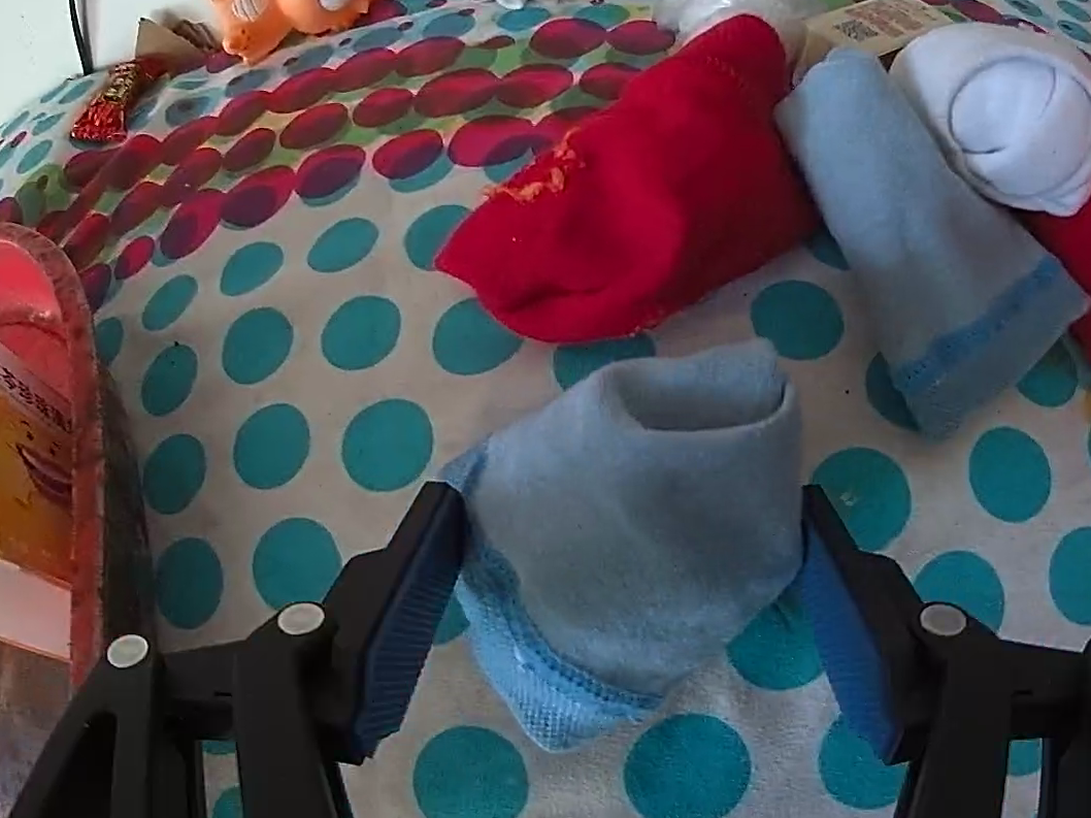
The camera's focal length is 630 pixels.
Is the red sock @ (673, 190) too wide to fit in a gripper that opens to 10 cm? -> No.
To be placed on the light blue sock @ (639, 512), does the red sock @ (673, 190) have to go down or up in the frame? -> down
